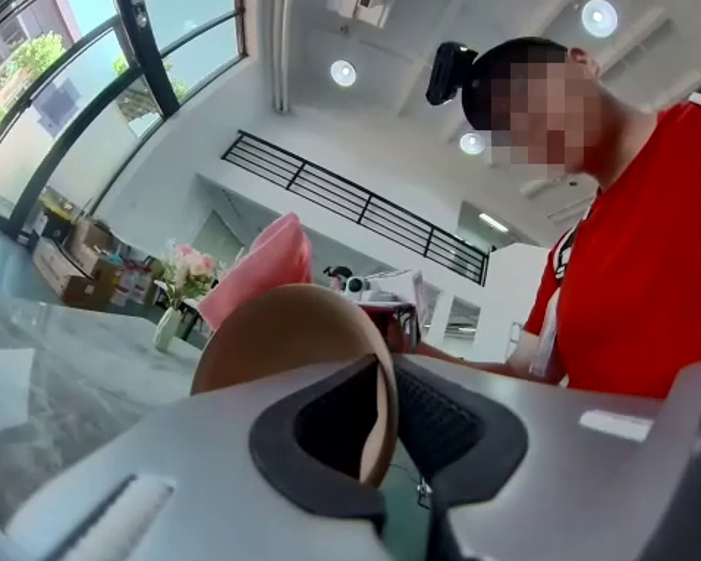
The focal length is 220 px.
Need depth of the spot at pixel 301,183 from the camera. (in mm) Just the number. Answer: 4003
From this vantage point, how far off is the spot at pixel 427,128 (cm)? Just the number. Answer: 453.4
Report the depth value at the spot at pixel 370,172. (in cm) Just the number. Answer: 427.7
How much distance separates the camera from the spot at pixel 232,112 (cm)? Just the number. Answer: 320.3
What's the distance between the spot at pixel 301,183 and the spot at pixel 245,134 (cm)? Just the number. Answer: 164.9
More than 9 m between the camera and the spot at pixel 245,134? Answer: no
